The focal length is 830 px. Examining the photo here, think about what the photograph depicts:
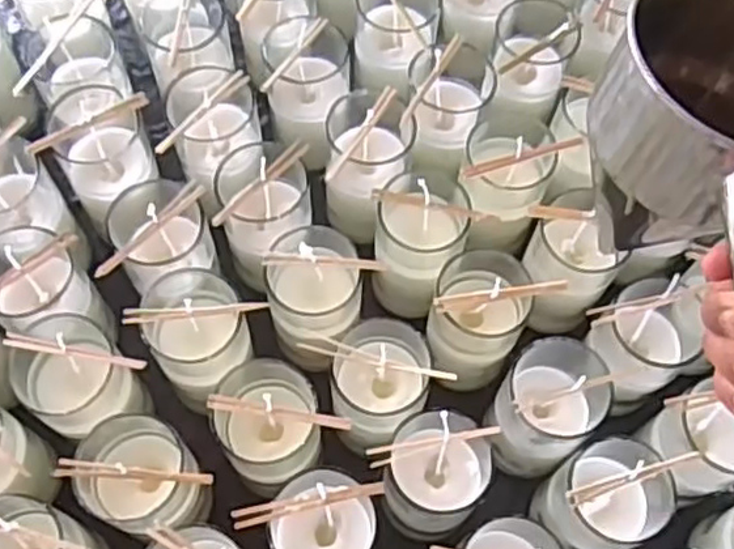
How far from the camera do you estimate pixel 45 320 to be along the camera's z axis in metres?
0.553

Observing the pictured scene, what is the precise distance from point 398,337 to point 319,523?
0.132 m

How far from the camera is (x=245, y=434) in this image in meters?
0.553

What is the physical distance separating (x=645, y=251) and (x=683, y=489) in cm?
17.6

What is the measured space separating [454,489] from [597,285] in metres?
0.185

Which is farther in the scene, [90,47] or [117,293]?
[90,47]

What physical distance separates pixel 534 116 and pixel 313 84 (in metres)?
0.181

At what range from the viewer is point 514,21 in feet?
2.473

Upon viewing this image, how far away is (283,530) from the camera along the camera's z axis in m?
0.533

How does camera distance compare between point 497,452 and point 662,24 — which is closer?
point 662,24

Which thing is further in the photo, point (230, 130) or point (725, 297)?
point (230, 130)

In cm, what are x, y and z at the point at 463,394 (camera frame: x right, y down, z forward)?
(7.4, 9.2, 63.5)

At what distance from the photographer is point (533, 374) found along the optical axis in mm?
590

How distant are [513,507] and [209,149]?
14.02 inches

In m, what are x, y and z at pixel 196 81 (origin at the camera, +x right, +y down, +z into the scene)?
(-0.136, -0.154, 0.671)

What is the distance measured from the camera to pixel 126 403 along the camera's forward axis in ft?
1.853

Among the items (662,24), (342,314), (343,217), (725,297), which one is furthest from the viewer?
(343,217)

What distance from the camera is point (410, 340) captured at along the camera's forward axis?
0.551m

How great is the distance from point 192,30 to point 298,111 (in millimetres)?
106

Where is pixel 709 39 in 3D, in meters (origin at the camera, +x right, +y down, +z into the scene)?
(0.175, -0.120, 0.429)

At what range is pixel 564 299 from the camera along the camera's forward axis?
2.030 feet

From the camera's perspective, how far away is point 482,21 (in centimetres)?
71.3

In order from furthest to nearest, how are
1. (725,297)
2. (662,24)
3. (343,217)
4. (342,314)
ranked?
(343,217)
(342,314)
(662,24)
(725,297)
